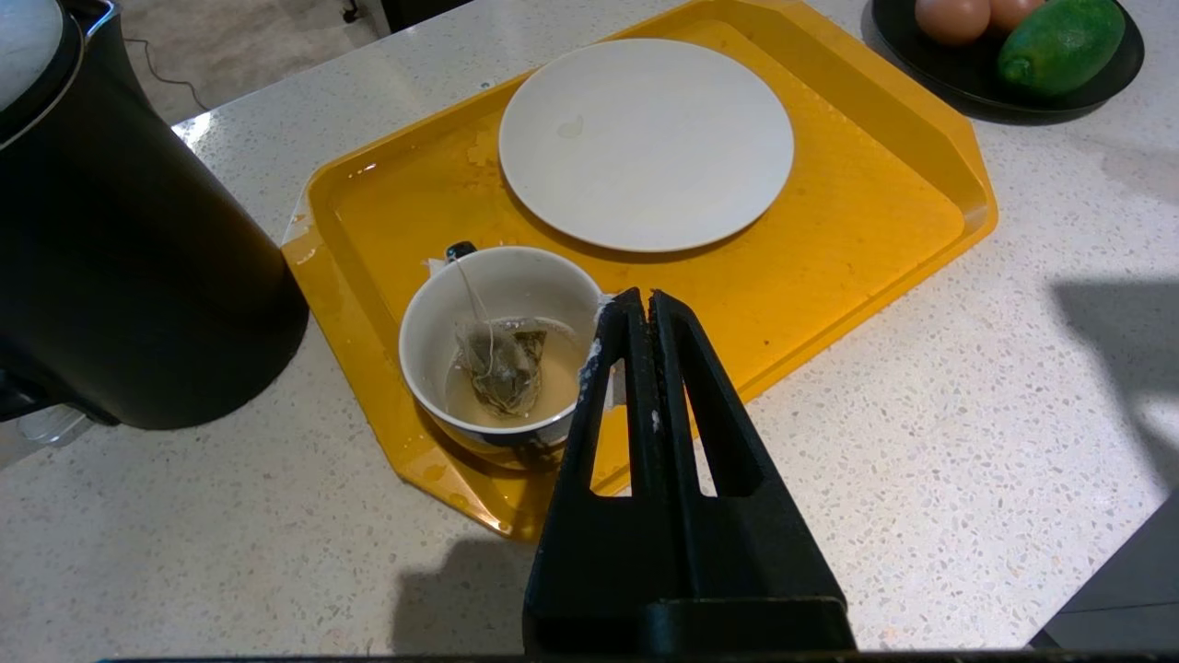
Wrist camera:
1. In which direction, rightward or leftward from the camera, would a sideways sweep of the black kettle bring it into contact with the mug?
Rightward.
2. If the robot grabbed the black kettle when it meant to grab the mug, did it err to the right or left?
Left.
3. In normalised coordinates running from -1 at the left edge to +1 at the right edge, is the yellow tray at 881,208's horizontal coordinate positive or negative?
Positive.
